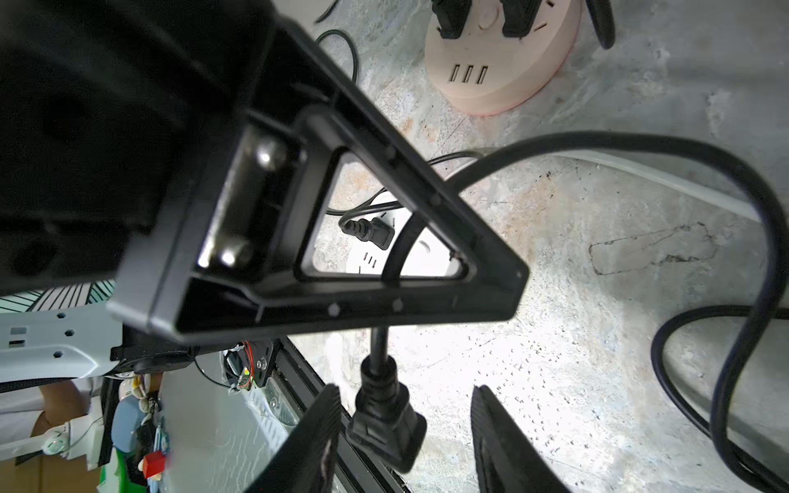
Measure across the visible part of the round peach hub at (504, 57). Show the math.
Real size ≈ 10.3 cm
Endpoints: (425, 57), (565, 57)
Apparent size = 565 − 425 = 140 px
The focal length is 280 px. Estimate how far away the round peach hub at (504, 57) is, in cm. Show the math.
Depth = focal length × real size / apparent size = 280 × 10.3 / 140 = 20.6 cm
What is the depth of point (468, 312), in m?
0.072
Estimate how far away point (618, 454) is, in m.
0.162
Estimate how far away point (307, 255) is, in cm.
7.9
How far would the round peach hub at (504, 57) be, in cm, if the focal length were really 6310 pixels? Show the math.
Depth = focal length × real size / apparent size = 6310 × 10.3 / 140 = 464.2 cm
